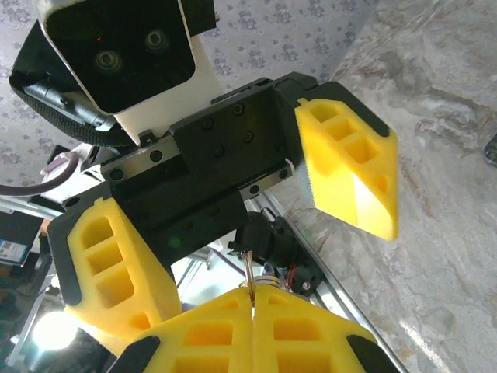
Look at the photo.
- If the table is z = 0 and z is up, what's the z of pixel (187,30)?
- 389 millimeters
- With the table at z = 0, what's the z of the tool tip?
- 345 millimeters
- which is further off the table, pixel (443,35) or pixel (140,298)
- Pixel (140,298)
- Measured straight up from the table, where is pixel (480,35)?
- 0 millimeters
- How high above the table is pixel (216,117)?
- 360 millimeters
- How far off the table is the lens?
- 401 millimeters
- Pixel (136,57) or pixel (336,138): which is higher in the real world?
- Pixel (136,57)
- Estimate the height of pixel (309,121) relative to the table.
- 334 millimeters
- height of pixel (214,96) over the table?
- 362 millimeters
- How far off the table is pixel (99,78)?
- 409 millimeters
